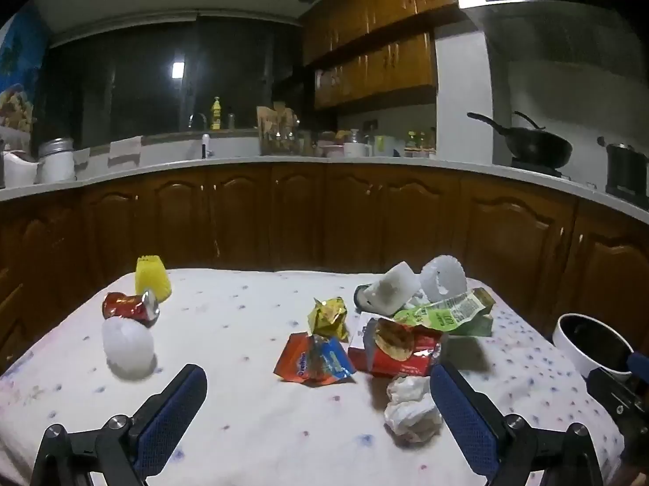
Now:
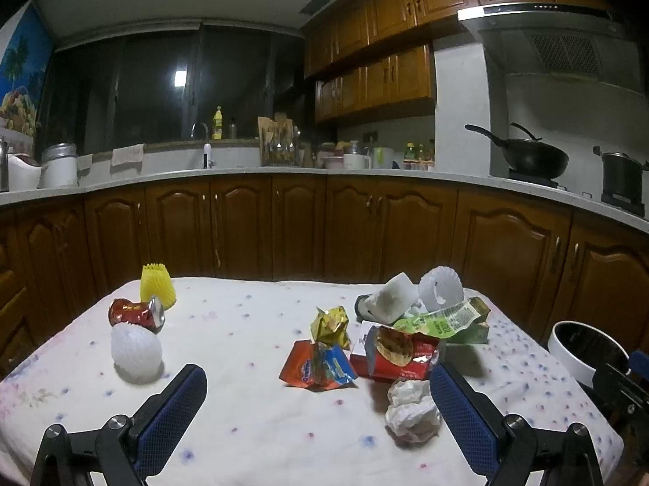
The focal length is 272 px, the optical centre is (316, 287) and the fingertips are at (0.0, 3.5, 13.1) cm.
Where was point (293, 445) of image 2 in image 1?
[287, 444]
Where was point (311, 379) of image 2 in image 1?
[306, 373]
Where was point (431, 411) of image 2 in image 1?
[432, 409]
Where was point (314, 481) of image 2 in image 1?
[308, 482]
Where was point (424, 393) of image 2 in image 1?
[425, 390]
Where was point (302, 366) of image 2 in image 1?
[298, 360]
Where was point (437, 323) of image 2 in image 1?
[439, 314]
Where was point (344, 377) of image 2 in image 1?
[341, 371]
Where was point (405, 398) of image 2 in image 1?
[405, 395]
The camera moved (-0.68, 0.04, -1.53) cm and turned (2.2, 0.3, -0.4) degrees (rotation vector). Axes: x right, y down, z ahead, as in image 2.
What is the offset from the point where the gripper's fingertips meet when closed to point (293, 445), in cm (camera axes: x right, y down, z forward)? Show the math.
Match in image 1: (287, 444)
Lens distortion: significant, but it mostly cancels in the depth
With the camera's turn undone = (287, 444) rotated by (-2.2, -0.3, 0.4) degrees = (284, 458)
Shift in y = 458 − 445 = 13 px
Pixels from centre = 458 − 287 = 171 px
Depth = (focal length × move down − pixels from centre × move ahead) ÷ shift = (272 × 0.04 − 171 × (-1.53)) ÷ 13 = (10.88 − (-261.63)) ÷ 13 = 272.51 ÷ 13 = 21.0 cm
Right of the camera ≈ -2.0 cm
Down from the camera ≈ 14.0 cm
Offset = (right, down, depth) − fingertips = (-2.0, 14.0, 21.0) − (0.0, 3.5, 13.1) = (-2.0, 10.5, 7.9) cm
Would closing now pinch that exact spot? no
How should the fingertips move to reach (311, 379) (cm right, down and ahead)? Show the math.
Match in image 1: (306, 373)
Lens distortion: small
With the camera's turn undone = (306, 373) rotated by (-2.2, -0.3, 0.4) degrees = (304, 385)
Shift in x = 304 − 311 = -7 px, too small to triangulate
Estimated depth ≈ 29.4 cm
Right of the camera ≈ -0.6 cm
Down from the camera ≈ 10.3 cm
Offset = (right, down, depth) − fingertips = (-0.6, 10.3, 29.4) − (0.0, 3.5, 13.1) = (-0.6, 6.8, 16.3) cm
Would closing now pinch that exact spot? no
